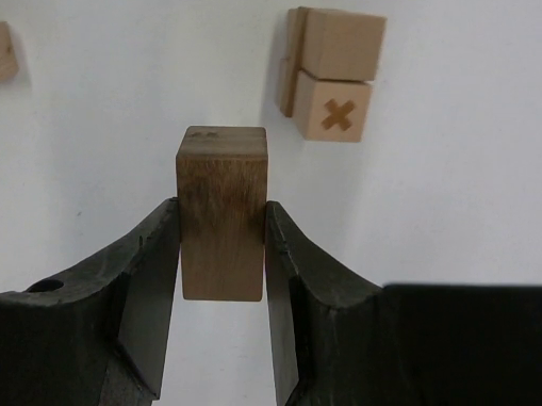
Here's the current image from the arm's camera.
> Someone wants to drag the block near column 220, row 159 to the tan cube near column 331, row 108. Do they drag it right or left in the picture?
right
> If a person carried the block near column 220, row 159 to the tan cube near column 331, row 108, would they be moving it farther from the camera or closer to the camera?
farther
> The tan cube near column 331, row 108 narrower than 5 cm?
yes
